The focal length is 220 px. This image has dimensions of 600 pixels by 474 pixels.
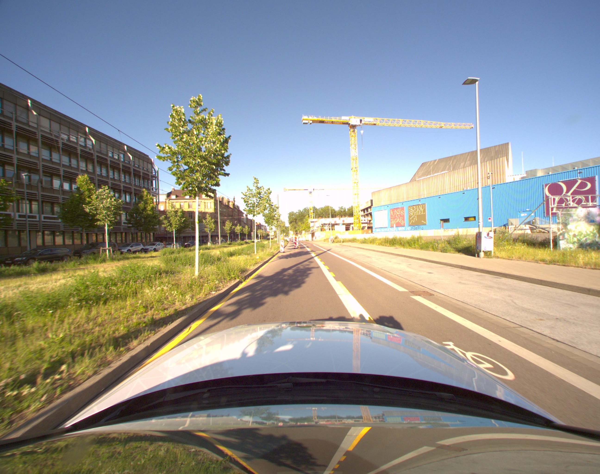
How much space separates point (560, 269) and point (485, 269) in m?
1.85

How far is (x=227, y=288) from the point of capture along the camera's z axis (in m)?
6.24

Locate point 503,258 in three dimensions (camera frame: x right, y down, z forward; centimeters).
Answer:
(884, 101, 995)

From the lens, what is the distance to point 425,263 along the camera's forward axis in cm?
1087

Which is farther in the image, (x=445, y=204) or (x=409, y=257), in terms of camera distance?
(x=445, y=204)

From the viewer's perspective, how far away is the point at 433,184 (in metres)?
65.1

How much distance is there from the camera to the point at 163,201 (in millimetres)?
78579

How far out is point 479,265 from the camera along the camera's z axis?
8.73 meters

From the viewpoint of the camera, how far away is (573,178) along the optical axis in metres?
28.2

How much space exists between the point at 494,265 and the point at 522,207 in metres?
34.8

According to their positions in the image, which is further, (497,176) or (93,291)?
(497,176)

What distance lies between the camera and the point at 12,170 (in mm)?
28261

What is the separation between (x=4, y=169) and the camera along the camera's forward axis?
90.9ft

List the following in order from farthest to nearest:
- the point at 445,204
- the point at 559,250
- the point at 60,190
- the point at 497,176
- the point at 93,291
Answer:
the point at 497,176
the point at 445,204
the point at 60,190
the point at 559,250
the point at 93,291

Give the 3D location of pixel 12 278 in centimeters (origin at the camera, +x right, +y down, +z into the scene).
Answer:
(-1130, 163, 869)

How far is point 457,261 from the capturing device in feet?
32.6

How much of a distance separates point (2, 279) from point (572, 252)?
900 inches

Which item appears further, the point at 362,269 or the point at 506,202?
the point at 506,202

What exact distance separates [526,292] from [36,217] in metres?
47.9

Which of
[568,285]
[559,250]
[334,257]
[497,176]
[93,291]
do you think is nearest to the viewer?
[93,291]

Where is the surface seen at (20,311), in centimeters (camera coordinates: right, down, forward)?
(-516, 137, 408)

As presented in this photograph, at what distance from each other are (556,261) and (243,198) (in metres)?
17.5

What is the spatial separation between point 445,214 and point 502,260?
3831cm
